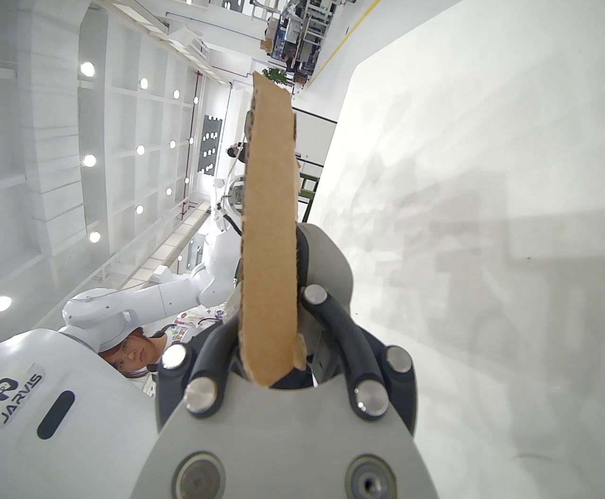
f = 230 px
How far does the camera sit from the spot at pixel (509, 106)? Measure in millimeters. In this image, the depth of the spot at pixel (509, 106) is roughly 151 mm.
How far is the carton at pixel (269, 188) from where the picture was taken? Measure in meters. The carton at pixel (269, 188) has a depth from the camera of 0.083 m.
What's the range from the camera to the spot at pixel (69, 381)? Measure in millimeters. In camera coordinates, the spot at pixel (69, 381) has a depth of 319 mm.
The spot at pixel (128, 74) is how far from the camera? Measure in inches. The z-distance from the camera to the spot at pixel (128, 74) is 160.6 in.
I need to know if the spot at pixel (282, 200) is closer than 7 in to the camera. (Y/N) Y
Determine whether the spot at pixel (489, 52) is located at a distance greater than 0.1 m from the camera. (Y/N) Y
